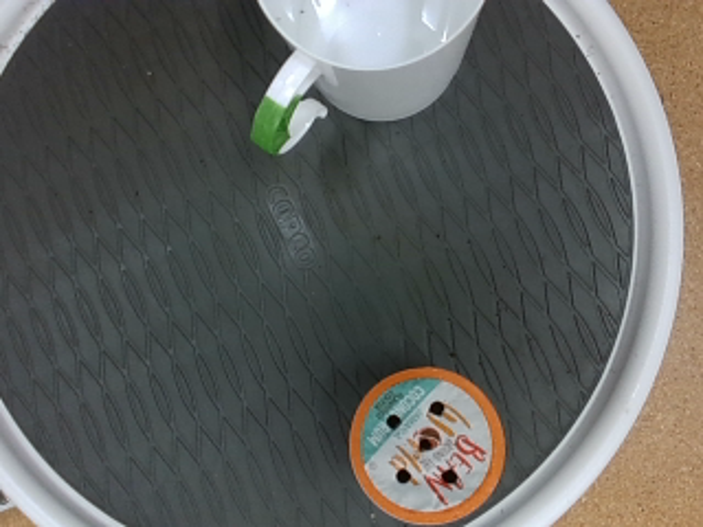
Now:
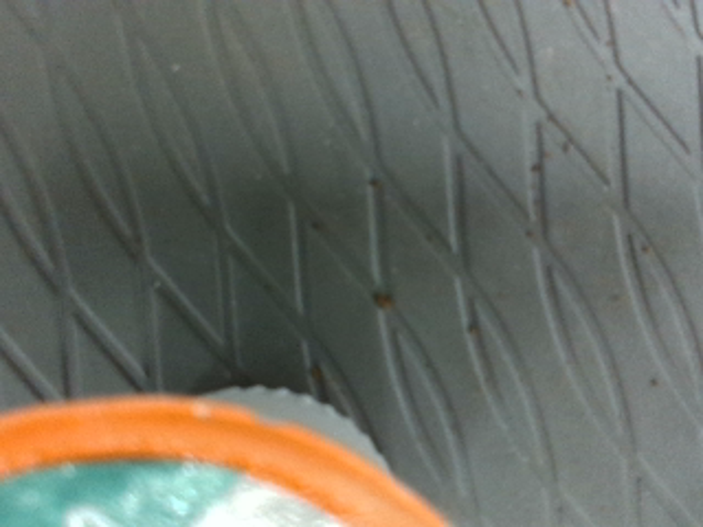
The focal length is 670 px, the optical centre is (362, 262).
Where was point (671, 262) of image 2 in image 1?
[538, 343]
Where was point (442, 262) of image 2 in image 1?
[468, 343]
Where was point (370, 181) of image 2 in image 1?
[446, 319]
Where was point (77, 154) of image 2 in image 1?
[361, 312]
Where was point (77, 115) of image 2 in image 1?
[361, 301]
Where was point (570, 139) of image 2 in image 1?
[505, 306]
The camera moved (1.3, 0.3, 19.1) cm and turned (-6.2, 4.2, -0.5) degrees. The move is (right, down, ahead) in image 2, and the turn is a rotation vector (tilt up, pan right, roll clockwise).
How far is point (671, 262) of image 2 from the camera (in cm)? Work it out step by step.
Same point in image 1: (538, 343)
Lens distortion: small
Corrected for the turn = (538, 343) rotated by (6.2, -4.2, 0.5) degrees = (485, 271)
Parallax in x = 485 − 671 = -186 px
Pixels from centre = 485 − 362 = 123 px
Depth = (focal length × move right − pixels from centre × move ahead) / parallax = (670 × 1.3 − 123 × 19.1) / (-186) = (871 − 2349.3) / (-186) = -1478.3 / (-186) = 7.9 cm
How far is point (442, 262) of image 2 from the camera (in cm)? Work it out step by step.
Same point in image 1: (468, 343)
Lens distortion: small
Corrected for the turn = (468, 343) rotated by (6.2, -4.2, 0.5) degrees = (417, 270)
Parallax in x = 417 − 442 = -25 px
Pixels from centre = 417 − 362 = 55 px
Depth = (focal length × move right − pixels from centre × move ahead) / parallax = (670 × 1.3 − 55 × 19.1) / (-25) = (871 − 1050.5) / (-25) = -179.5 / (-25) = 7.2 cm
